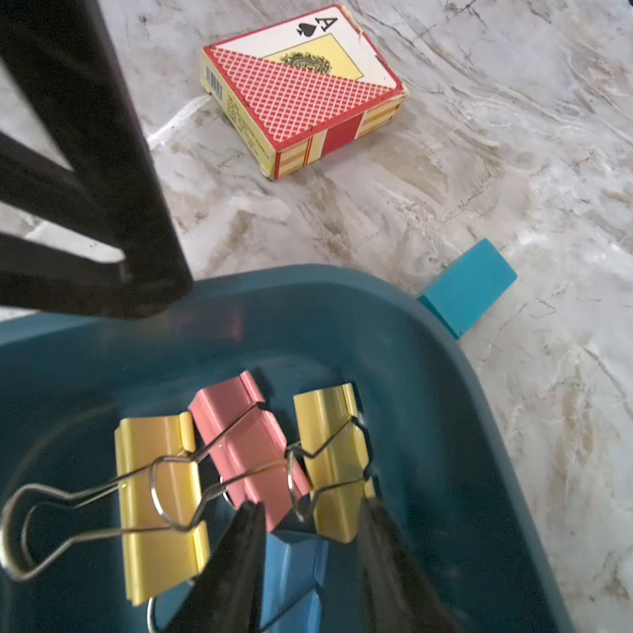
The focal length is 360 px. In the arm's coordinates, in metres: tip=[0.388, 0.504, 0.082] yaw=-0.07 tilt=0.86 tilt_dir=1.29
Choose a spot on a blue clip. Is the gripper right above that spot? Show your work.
Blue clip: pixel (293, 569)
Going straight down, the gripper lands at: (290, 502)
Gap right in the picture ≈ 0.002 m
Gap up in the picture ≈ -0.019 m
Picture right, in the arm's axes = (cos(yaw), sin(yaw)) = (cos(-0.07), sin(-0.07)) = (0.998, -0.070)
Picture up, in the arm's axes = (-sin(yaw), cos(yaw)) = (0.070, 0.998)
Move = gap right * picture right + gap up * picture up = 0.002 * (0.998, -0.070) + (-0.019) * (0.070, 0.998) = (0.001, -0.019) m
New position = tip + move = (0.388, 0.504) + (0.001, -0.019) = (0.389, 0.485) m
Distance to move = sqrt(0.001^2 + (-0.019)^2) = 0.019 m
Lined up (within 0.02 m)? 0.019 < 0.02, so yes
